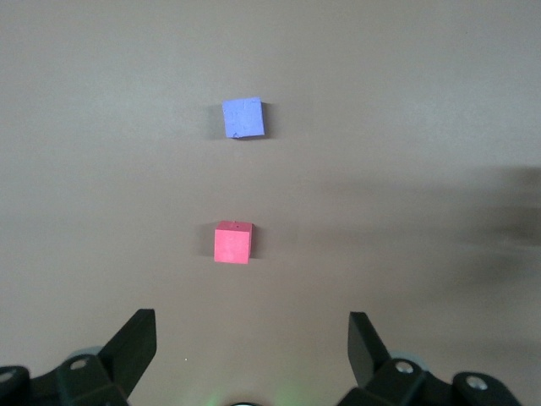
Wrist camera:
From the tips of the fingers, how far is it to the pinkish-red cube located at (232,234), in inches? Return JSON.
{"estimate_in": 16}
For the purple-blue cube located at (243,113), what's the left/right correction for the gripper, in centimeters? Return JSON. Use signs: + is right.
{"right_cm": -4}
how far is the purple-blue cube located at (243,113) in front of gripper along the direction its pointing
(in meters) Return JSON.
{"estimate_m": 0.38}
